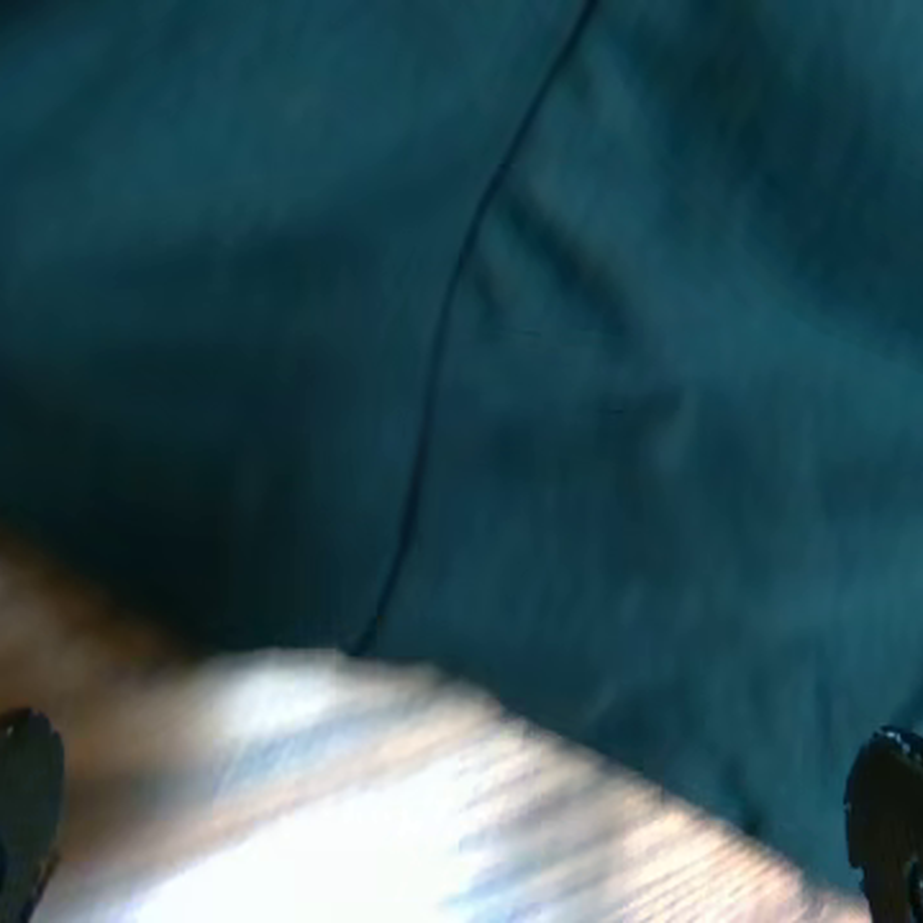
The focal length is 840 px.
How far must the end effector travel sideways and vertically to aim directly at the dark fabric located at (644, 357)? I need it in centimeters. Answer in a sentence.

The lateral and vertical move bringing the gripper in line with the dark fabric is 3.2 cm right and 2.5 cm up.

What's the approach distance from the fingertips to the dark fabric? I need it in centimeters. Answer in a sentence.

Projected onto the approach axis, the distance from the fingertips to the dark fabric comes to 6.8 cm.

